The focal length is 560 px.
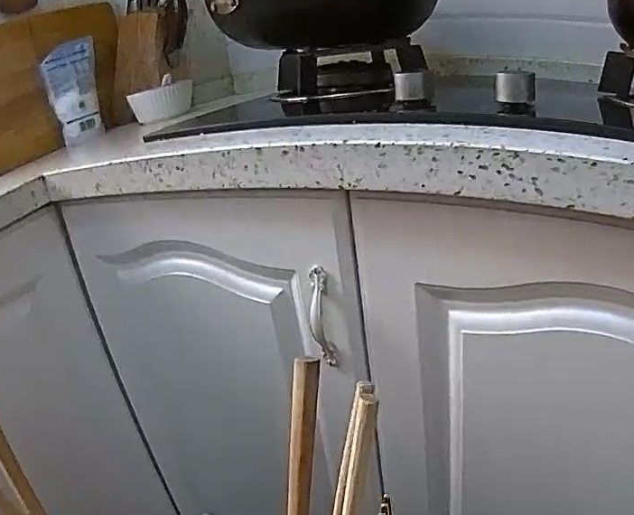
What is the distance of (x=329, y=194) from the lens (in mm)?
483

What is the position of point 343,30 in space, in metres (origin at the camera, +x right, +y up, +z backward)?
(0.026, 0.286, -0.652)

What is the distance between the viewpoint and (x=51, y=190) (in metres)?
0.669

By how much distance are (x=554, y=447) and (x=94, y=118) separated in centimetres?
90.7

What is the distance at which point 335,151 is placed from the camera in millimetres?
439

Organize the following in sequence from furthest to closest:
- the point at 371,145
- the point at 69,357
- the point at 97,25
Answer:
the point at 97,25
the point at 69,357
the point at 371,145

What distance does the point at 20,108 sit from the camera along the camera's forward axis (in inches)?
34.50

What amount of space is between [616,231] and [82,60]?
91.1 centimetres

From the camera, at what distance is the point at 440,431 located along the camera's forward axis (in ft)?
1.734

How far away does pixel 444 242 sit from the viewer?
1.465 feet

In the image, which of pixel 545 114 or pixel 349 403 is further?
pixel 349 403

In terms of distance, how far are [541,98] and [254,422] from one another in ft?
1.684

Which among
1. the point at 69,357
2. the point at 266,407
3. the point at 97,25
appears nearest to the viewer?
the point at 266,407

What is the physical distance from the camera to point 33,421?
0.693 metres

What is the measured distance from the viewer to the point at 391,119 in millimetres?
493

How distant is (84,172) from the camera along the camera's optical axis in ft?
2.028

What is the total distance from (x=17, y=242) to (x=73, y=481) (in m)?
0.373

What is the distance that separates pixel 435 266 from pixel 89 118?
751 millimetres

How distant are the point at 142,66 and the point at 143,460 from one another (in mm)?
707

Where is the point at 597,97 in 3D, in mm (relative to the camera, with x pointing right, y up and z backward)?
(318, 211, -587)

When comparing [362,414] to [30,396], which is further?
[30,396]

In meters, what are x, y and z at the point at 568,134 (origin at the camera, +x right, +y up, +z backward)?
(0.193, 0.109, -0.408)
